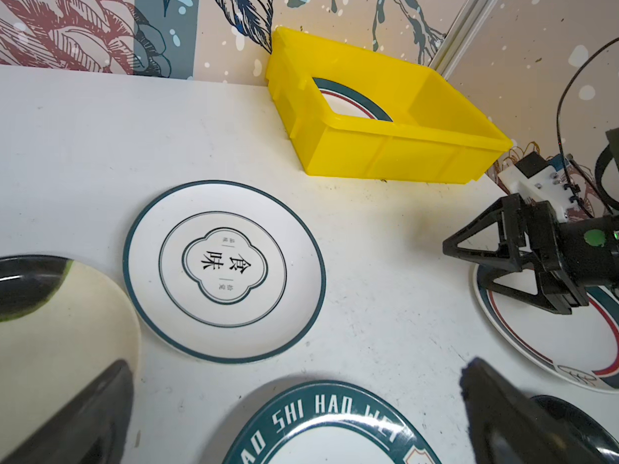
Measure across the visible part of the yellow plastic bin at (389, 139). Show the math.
True size ≈ 39.1 cm
Opposite edges: (270, 93), (498, 156)
Size in pixels = √((498 − 270)² + (156 − 93)²) = 237 px
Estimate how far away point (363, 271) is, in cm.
37.5
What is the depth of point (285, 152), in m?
0.482
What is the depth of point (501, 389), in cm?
7.9
